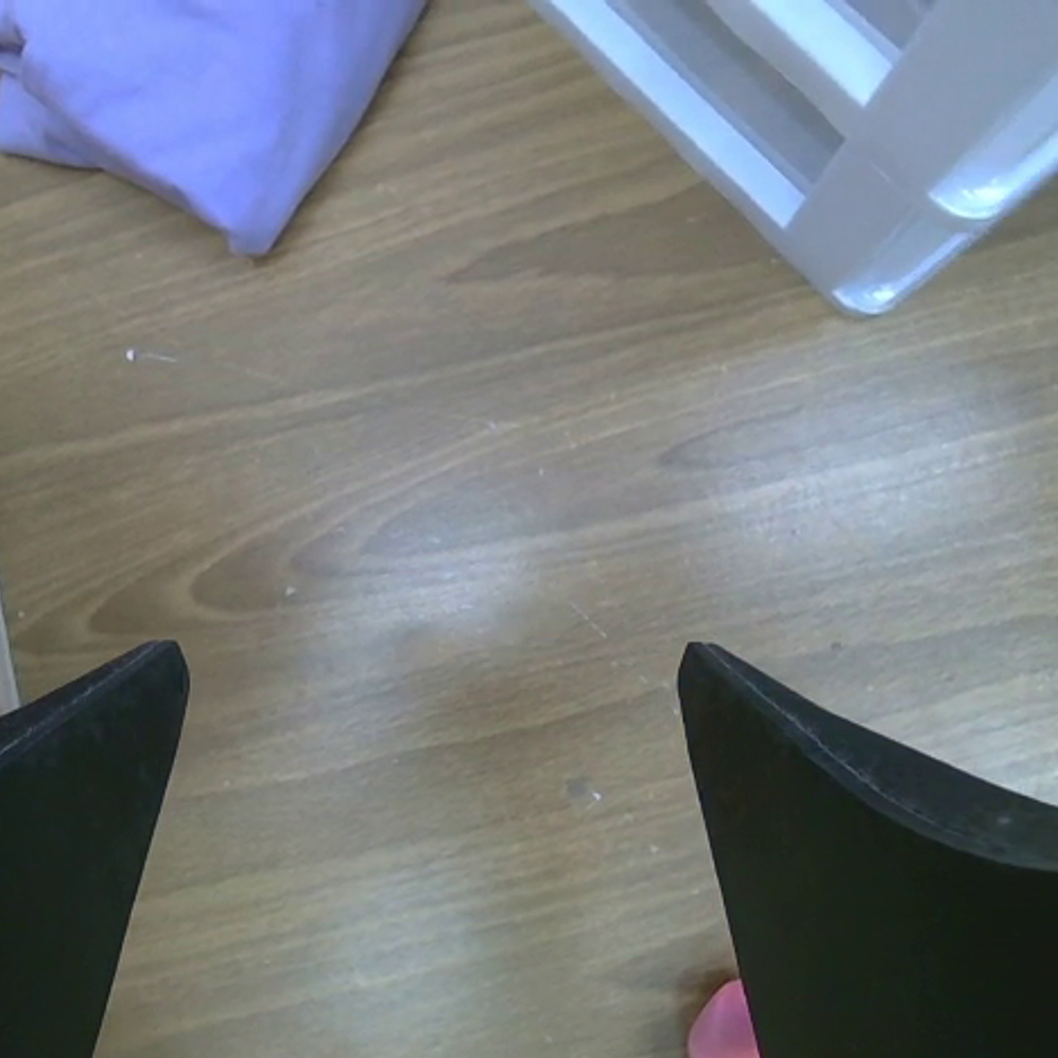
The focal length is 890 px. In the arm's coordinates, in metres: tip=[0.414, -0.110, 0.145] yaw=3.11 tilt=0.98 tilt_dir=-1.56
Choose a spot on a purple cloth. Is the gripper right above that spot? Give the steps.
Purple cloth: pixel (218, 102)
Spot straight below the gripper: (476, 655)
Offset right in the picture: about -0.070 m
Offset up in the picture: about 0.158 m
Picture right, in the arm's axes = (cos(yaw), sin(yaw)) = (cos(3.11), sin(3.11)) = (-1.000, 0.032)
Picture up, in the arm's axes = (-sin(yaw), cos(yaw)) = (-0.032, -1.000)
Move = offset right * picture right + offset up * picture up = -0.070 * (-1.000, 0.032) + 0.158 * (-0.032, -1.000) = (0.065, -0.160) m
Target = tip + move = (0.414, -0.110) + (0.065, -0.160) = (0.479, -0.270) m
Length of the move = sqrt(0.065^2 + (-0.160)^2) = 0.173 m
Lined up (within 0.02 m)? 0.173 >= 0.02, so no
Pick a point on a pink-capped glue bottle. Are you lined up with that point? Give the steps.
Pink-capped glue bottle: pixel (724, 1029)
Spot straight below the gripper: (476, 655)
Offset right in the picture: about 0.069 m
Offset up in the picture: about -0.103 m
Picture right, in the arm's axes = (cos(yaw), sin(yaw)) = (cos(3.11), sin(3.11)) = (-1.000, 0.032)
Picture up, in the arm's axes = (-sin(yaw), cos(yaw)) = (-0.032, -1.000)
Move = offset right * picture right + offset up * picture up = 0.069 * (-1.000, 0.032) + (-0.103) * (-0.032, -1.000) = (-0.066, 0.105) m
Target = tip + move = (0.414, -0.110) + (-0.066, 0.105) = (0.348, -0.005) m
Length of the move = sqrt((-0.066)^2 + 0.105^2) = 0.124 m
Lined up (within 0.02 m)? 0.124 >= 0.02, so no
